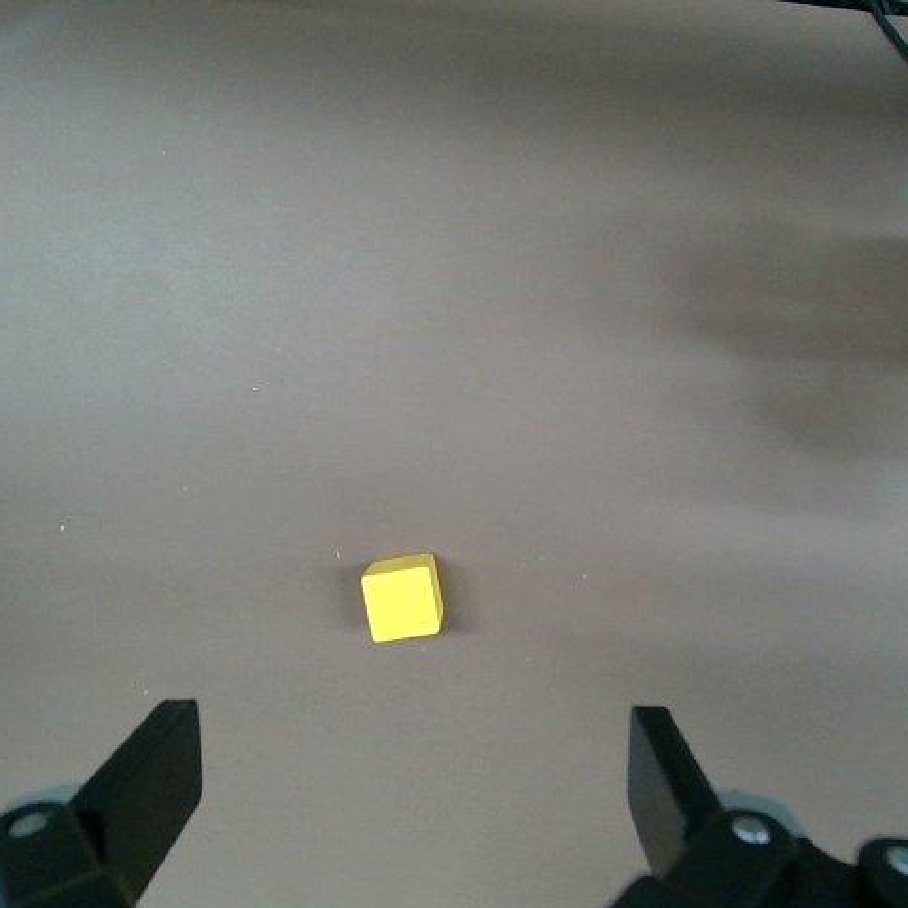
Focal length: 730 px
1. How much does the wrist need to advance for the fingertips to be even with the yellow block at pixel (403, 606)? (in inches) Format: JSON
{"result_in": 13.6}
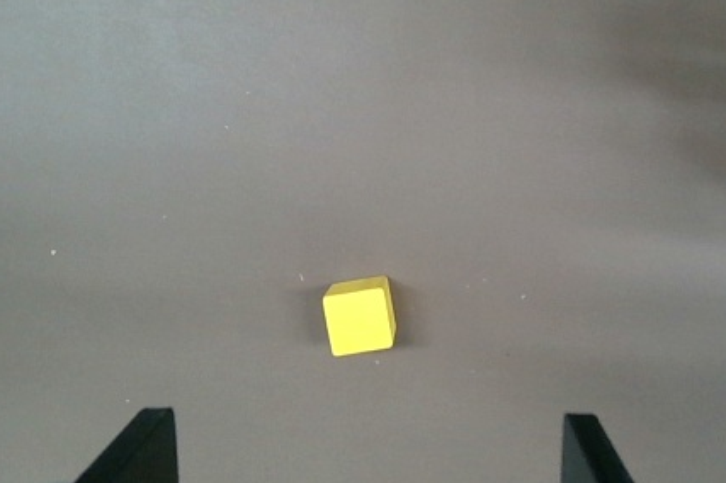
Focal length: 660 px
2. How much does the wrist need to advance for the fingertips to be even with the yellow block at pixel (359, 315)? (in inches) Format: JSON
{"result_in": 13.6}
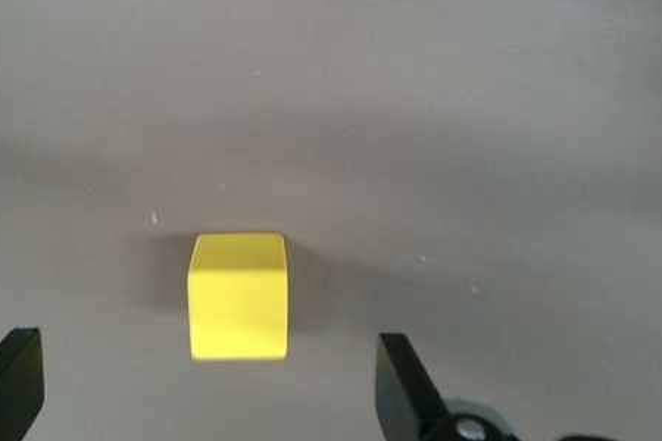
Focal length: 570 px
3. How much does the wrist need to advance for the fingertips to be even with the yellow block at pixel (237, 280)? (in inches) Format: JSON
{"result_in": 4.3}
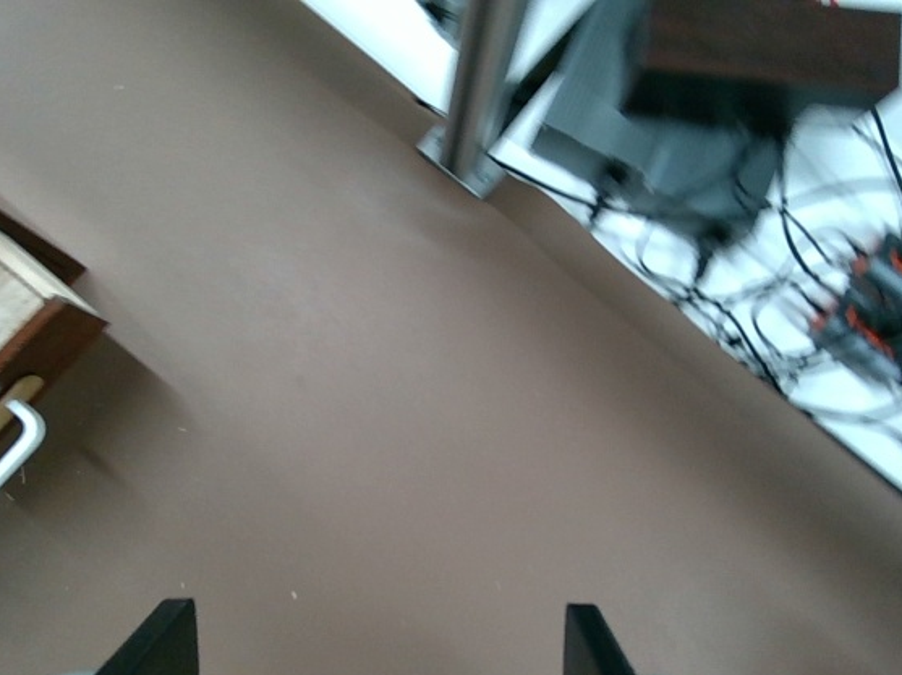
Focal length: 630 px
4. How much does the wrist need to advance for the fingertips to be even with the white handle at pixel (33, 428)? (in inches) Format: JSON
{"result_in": 13.0}
